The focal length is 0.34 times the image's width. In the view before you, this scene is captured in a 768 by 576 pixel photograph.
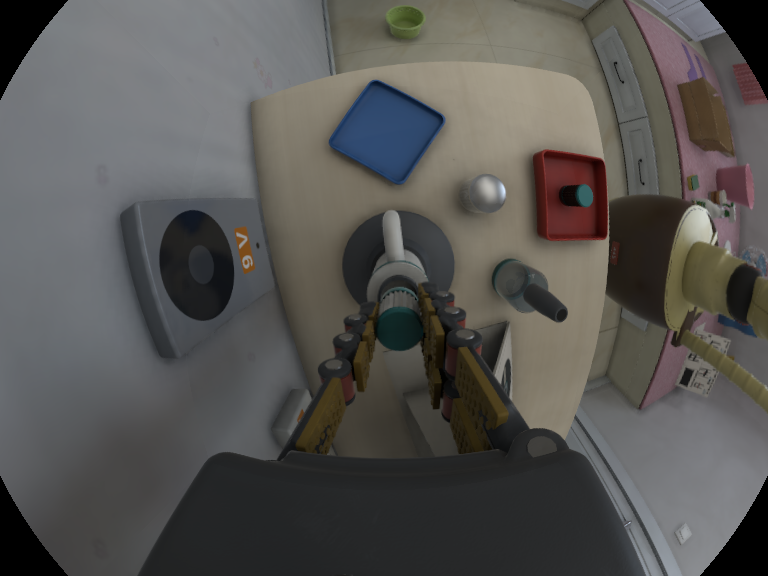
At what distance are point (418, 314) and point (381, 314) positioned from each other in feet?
0.080

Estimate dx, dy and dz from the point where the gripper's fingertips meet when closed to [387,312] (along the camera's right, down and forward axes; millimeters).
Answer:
(-8, -9, -13)

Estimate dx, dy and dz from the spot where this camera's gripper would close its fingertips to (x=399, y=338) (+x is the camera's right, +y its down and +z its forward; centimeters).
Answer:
(0.0, 0.7, -0.9)

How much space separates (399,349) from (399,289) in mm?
47

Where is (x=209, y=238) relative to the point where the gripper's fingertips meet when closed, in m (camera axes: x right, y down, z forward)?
(-0.155, -0.065, 0.011)

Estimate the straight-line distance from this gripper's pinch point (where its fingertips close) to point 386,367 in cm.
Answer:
23.4

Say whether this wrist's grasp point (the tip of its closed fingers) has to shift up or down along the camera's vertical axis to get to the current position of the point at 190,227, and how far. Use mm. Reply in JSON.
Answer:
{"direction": "up", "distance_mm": 70}

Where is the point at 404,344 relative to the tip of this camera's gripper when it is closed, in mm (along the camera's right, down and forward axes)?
(3, 12, -8)

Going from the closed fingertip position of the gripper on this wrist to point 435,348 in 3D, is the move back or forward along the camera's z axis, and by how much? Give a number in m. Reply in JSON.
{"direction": "back", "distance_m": 0.060}

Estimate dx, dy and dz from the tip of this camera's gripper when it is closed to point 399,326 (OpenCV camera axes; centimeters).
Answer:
(-0.1, 0.0, -1.2)

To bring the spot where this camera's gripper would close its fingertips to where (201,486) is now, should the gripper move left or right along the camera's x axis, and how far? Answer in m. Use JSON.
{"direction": "left", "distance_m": 0.048}

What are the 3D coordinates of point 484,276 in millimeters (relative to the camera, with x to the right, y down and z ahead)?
(136, -16, 330)

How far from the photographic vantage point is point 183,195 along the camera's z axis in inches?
6.73

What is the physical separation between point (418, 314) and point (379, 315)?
26 millimetres

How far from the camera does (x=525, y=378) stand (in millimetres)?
378

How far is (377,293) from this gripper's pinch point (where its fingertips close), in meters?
0.062

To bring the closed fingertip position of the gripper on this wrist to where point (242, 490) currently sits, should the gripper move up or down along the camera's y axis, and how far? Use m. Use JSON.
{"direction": "down", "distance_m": 0.016}

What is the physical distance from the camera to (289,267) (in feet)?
1.116

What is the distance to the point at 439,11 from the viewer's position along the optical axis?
0.720 m

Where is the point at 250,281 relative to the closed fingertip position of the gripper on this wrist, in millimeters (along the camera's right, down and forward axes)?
(-145, -30, 70)
